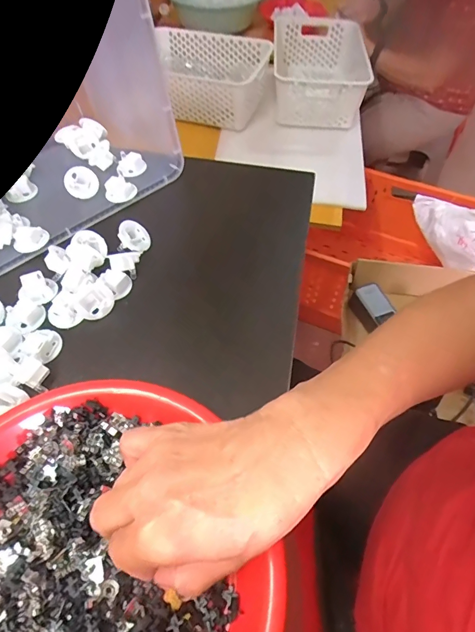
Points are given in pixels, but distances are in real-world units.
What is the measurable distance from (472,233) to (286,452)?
0.830 m

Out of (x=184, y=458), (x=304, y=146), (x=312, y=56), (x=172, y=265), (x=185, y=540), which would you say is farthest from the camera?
(x=312, y=56)

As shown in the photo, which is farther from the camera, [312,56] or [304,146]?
[312,56]

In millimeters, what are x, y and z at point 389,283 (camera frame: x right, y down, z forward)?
(323, -69, 851)

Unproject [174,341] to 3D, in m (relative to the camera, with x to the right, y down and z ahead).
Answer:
(-0.091, 0.037, 0.579)

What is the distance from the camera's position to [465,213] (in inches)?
34.56

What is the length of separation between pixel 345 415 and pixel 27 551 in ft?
0.692

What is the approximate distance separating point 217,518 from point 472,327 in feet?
0.643

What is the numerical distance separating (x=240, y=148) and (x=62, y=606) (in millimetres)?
891

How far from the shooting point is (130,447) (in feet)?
0.784

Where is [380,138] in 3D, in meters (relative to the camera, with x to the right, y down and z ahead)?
(0.487, -0.605, 1.363)

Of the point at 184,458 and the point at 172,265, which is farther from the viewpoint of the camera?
the point at 172,265

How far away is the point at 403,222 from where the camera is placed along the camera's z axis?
1290 mm

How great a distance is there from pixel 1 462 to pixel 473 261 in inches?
35.12

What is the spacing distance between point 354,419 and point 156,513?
110 mm

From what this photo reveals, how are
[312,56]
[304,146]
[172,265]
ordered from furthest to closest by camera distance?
[312,56], [304,146], [172,265]

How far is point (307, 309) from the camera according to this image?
45.74 inches

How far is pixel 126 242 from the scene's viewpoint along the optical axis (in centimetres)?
38.3

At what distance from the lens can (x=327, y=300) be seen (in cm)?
113.4

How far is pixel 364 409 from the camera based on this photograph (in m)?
0.218

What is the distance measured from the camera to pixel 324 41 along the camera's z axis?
39.79 inches

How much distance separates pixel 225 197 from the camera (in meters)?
0.481

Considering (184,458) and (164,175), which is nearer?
(184,458)
